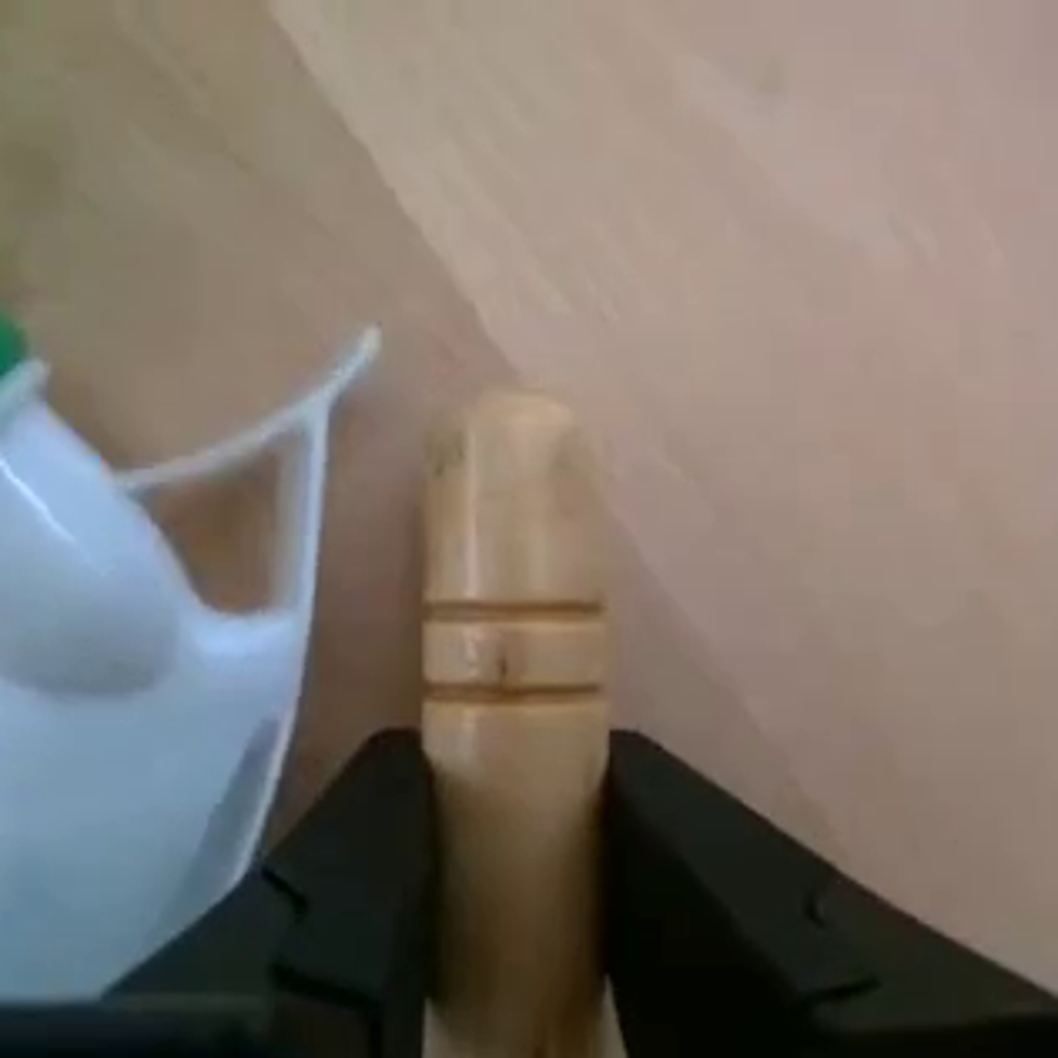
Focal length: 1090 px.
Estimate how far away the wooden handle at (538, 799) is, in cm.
9.0
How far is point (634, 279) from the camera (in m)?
0.11
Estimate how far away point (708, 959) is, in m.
0.07
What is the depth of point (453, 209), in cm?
11.3
